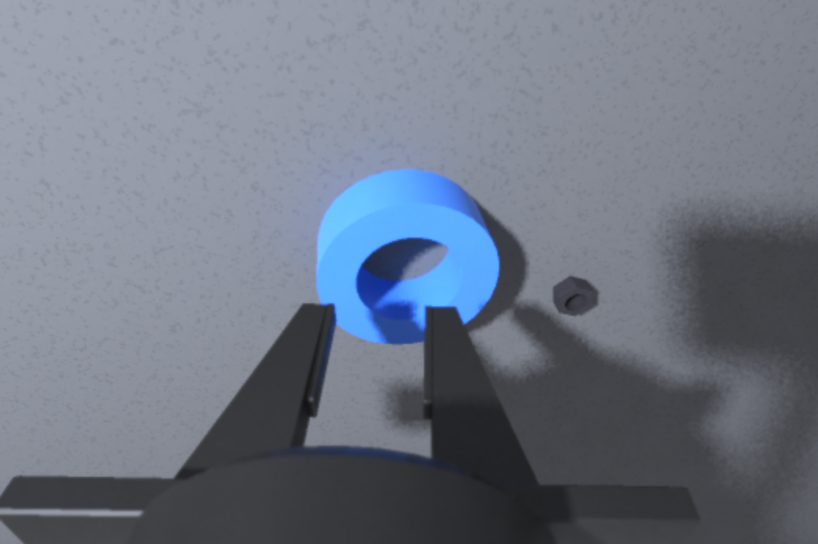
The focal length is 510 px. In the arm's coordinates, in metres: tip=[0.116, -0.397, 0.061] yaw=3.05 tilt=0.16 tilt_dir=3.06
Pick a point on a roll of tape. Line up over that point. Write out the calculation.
Roll of tape: pixel (393, 218)
Where the gripper would land: (370, 221)
Gap right in the image ≈ 0.006 m
Gap up in the image ≈ 0.014 m
Image right, in the arm's axes = (cos(yaw), sin(yaw)) = (cos(3.05), sin(3.05)) = (-0.996, 0.091)
Image up, in the arm's axes = (-sin(yaw), cos(yaw)) = (-0.091, -0.996)
Move = gap right × image right + gap up × image up = 0.006 × (-0.996, 0.091) + 0.014 × (-0.091, -0.996) = (-0.007, -0.013) m
Goal = tip + move = (0.116, -0.397) + (-0.007, -0.013) = (0.109, -0.410) m
Distance to move = √((-0.007)² + (-0.013)²) = 0.015 m
Lined up before the move (within 0.02 m)? 0.015 < 0.02, so yes
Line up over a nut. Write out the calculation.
Nut: pixel (574, 302)
Where the gripper would land: (370, 221)
Gap right in the image ≈ 0.075 m
Gap up in the image ≈ -0.040 m
Image right, in the arm's axes = (cos(yaw), sin(yaw)) = (cos(3.05), sin(3.05)) = (-0.996, 0.091)
Image up, in the arm's axes = (-sin(yaw), cos(yaw)) = (-0.091, -0.996)
Move = gap right × image right + gap up × image up = 0.075 × (-0.996, 0.091) + (-0.040) × (-0.091, -0.996) = (-0.071, 0.047) m
Goal = tip + move = (0.116, -0.397) + (-0.071, 0.047) = (0.045, -0.350) m
Distance to move = √((-0.071)² + 0.047²) = 0.085 m
Lined up before the move (within 0.02 m)? 0.085 ≥ 0.02, so no
